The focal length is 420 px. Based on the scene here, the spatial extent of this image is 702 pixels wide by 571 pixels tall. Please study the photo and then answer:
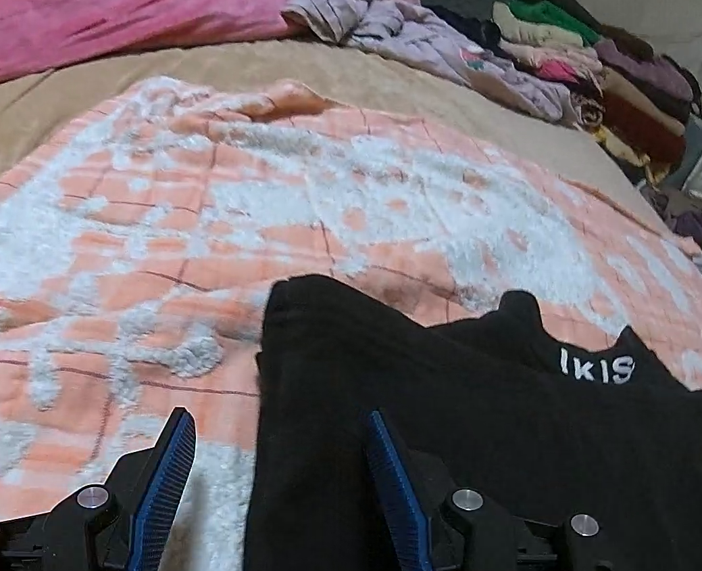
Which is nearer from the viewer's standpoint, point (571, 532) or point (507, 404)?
point (571, 532)

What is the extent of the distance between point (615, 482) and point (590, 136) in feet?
3.394

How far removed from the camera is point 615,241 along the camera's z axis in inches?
17.60

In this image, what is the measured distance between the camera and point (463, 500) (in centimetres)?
7.7

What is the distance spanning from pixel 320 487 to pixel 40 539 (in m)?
0.082

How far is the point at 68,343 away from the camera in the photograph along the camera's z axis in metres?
0.138

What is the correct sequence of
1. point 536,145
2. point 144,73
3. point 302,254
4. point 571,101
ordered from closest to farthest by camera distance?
point 302,254 < point 144,73 < point 536,145 < point 571,101

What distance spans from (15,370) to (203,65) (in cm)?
48.4

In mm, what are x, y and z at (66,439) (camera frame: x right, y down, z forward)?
(-104, 56, 120)

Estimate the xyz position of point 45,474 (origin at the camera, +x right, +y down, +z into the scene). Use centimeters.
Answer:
(-10.7, 6.8, 10.8)

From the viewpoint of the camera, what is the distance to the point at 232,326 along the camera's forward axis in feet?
0.560

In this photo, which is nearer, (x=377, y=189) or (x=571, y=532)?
(x=571, y=532)

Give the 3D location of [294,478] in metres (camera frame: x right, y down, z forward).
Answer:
(-0.016, 0.058, 0.116)

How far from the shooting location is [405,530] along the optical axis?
0.251 feet

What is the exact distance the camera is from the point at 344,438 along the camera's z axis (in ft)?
0.421

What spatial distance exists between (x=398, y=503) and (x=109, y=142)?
31.3 centimetres

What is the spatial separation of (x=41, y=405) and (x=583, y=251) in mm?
438

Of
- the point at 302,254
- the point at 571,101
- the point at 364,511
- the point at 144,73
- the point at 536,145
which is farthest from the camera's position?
the point at 571,101

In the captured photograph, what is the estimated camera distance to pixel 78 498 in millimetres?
62

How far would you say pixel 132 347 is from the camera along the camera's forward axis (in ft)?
0.485

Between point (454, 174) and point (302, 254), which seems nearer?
point (302, 254)

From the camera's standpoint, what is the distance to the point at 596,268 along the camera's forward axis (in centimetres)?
35.9

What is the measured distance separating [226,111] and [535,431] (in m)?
0.326
